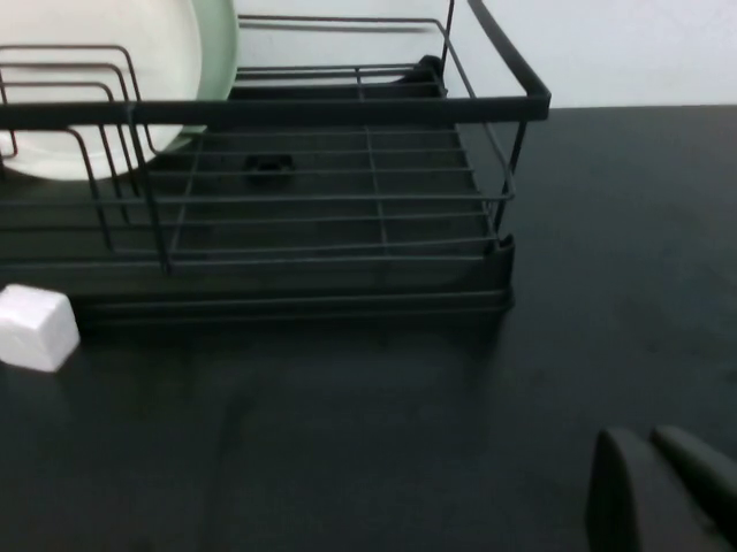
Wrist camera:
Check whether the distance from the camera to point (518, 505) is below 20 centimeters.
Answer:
No
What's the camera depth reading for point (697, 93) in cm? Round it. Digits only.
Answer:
77
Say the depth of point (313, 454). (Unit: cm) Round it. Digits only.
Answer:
35
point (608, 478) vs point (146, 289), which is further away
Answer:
point (146, 289)
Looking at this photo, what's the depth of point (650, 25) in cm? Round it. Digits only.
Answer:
72
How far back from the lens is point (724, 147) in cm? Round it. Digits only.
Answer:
66
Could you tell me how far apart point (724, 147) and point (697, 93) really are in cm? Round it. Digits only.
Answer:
15
